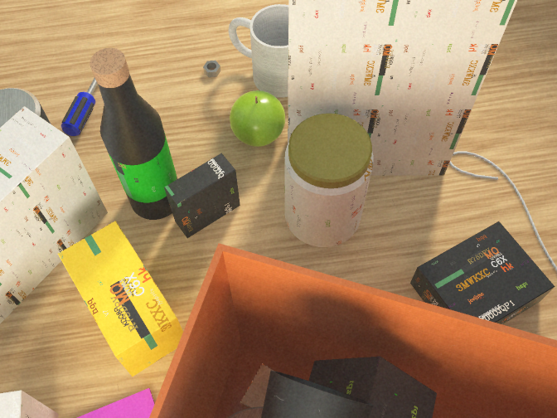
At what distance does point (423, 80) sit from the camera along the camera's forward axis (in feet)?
1.970

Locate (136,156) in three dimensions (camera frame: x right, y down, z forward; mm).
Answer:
(-137, -51, 609)

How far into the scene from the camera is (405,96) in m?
0.621

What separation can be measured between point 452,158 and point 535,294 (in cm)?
19.6

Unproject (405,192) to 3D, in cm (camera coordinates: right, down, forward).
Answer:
(14.6, -1.9, 73.7)

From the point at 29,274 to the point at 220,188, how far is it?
0.219 metres

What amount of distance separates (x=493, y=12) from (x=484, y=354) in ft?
0.897

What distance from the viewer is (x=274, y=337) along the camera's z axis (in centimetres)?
60.5

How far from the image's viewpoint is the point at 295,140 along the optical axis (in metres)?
0.605

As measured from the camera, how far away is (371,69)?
23.10 inches

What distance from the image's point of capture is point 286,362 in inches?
25.19

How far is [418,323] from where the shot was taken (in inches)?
18.25

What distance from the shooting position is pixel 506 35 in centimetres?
85.1

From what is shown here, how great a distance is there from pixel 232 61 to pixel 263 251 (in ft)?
0.911
